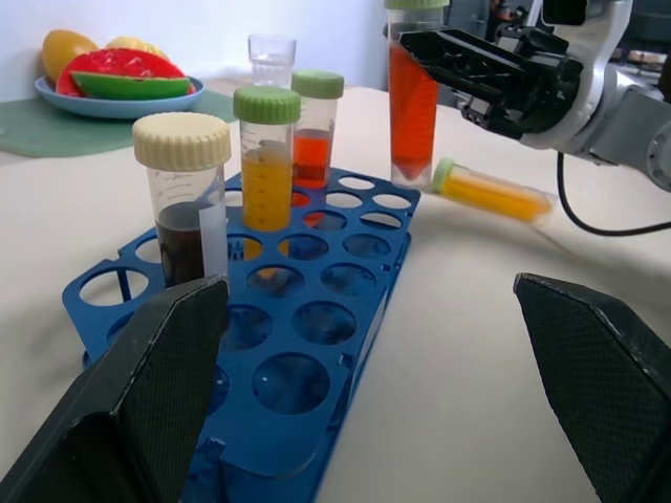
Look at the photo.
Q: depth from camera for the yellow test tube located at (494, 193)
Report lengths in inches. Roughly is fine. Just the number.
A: 15
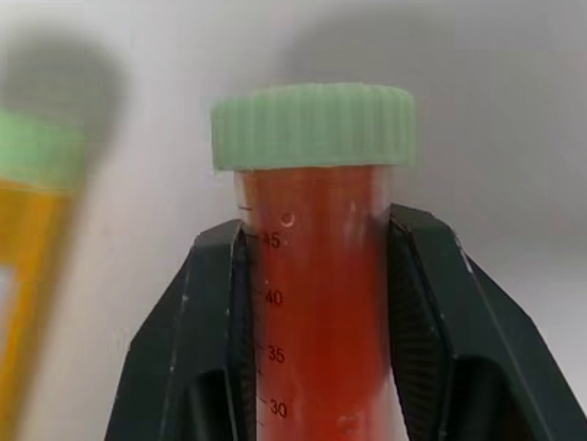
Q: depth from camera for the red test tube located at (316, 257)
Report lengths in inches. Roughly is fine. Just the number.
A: 3
